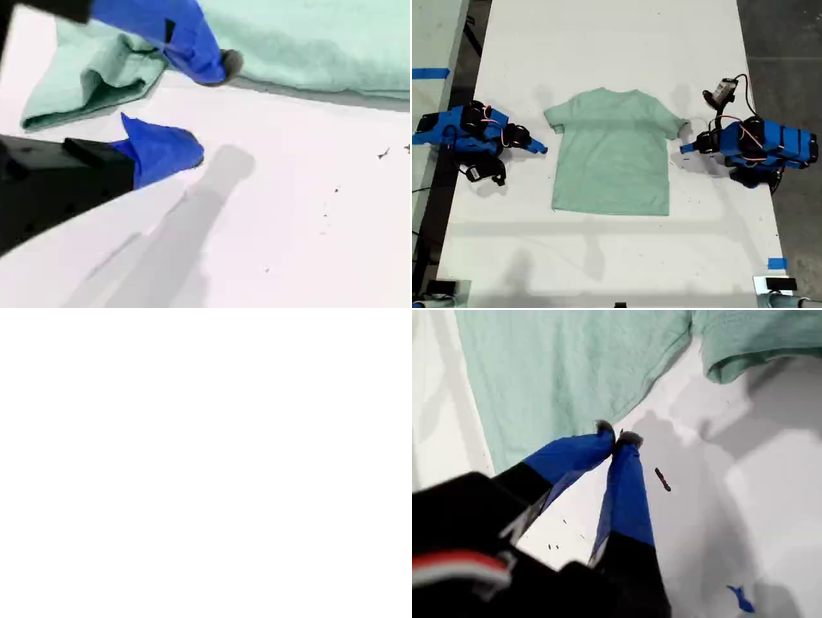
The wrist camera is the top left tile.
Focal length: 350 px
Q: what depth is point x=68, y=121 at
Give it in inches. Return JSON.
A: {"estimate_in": 7.4}
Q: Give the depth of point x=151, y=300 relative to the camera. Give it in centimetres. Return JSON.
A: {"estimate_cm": 11.7}
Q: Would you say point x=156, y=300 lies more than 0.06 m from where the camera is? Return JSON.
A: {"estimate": true}
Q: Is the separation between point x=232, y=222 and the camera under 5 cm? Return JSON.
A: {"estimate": false}
